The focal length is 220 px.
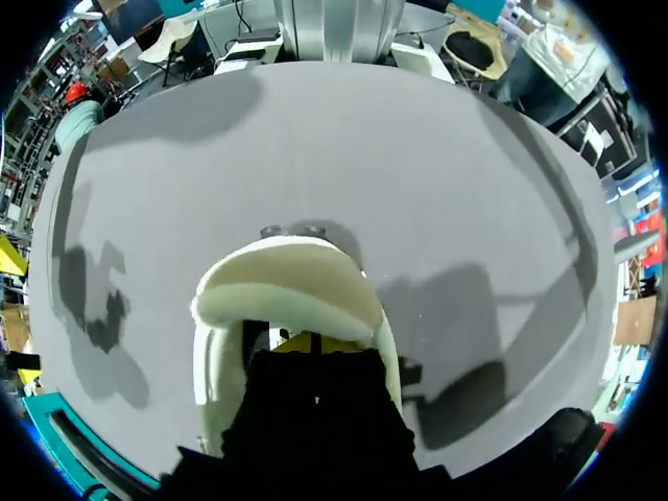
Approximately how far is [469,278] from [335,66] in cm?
28.9

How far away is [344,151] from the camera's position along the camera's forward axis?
184 millimetres

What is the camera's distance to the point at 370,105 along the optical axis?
19.7 cm

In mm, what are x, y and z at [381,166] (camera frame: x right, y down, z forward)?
(49, -73, 181)

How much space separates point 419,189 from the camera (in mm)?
178

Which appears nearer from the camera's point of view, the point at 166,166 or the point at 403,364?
the point at 403,364

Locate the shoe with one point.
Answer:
(283, 278)

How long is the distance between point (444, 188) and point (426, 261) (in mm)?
73

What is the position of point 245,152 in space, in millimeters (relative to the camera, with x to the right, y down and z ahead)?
(-75, -91, 184)

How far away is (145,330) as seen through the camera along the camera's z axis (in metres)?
0.149

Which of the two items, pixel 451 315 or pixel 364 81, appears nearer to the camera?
pixel 451 315

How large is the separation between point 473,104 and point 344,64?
7.30 inches

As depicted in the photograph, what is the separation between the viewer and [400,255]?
166 millimetres

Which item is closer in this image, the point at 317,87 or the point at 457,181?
the point at 457,181

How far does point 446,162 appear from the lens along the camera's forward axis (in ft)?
0.604

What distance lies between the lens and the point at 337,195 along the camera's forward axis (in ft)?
0.575

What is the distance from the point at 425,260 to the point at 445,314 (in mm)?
49

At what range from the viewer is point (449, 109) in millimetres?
201
